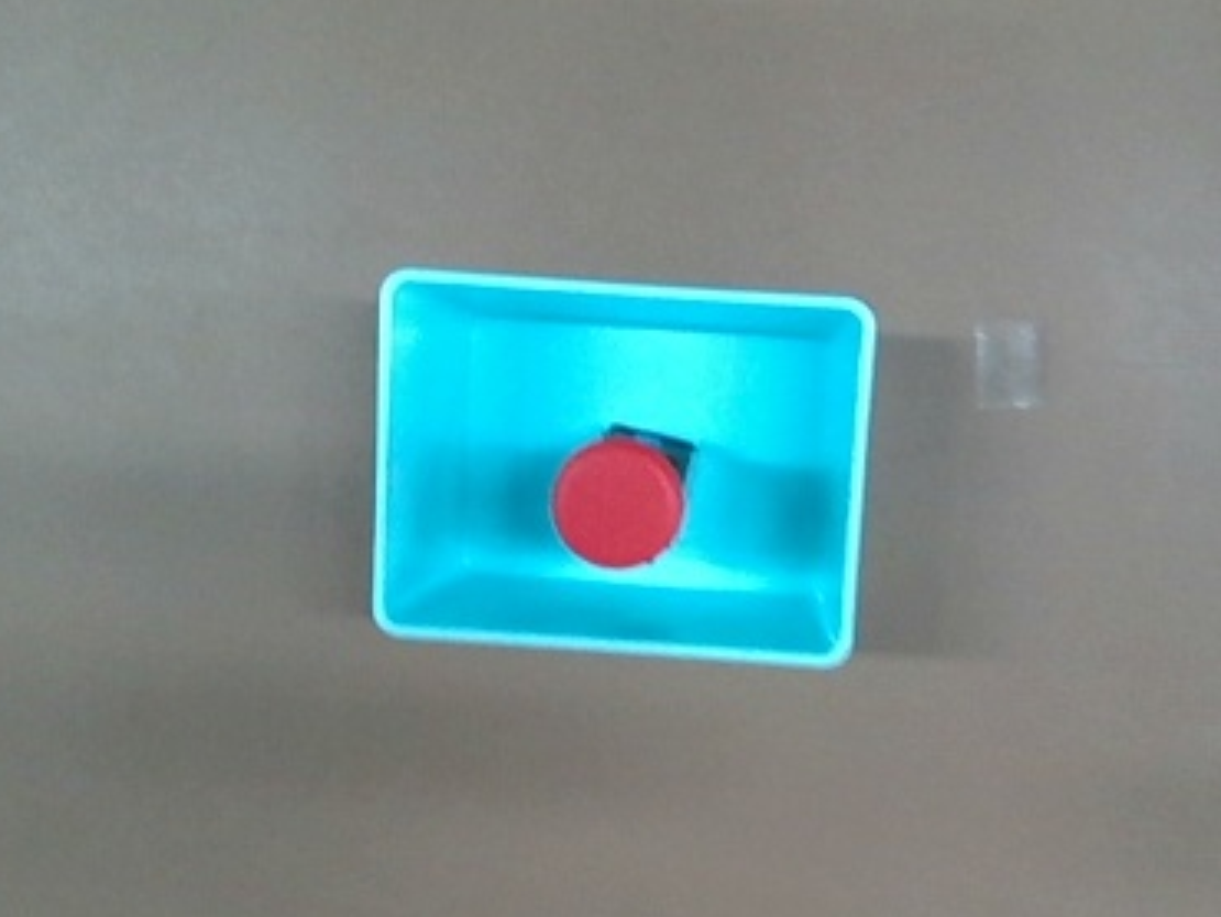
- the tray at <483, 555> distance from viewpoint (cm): 45.0
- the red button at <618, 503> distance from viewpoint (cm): 36.8
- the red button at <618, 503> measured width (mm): 38
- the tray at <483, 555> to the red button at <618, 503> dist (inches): 4.0
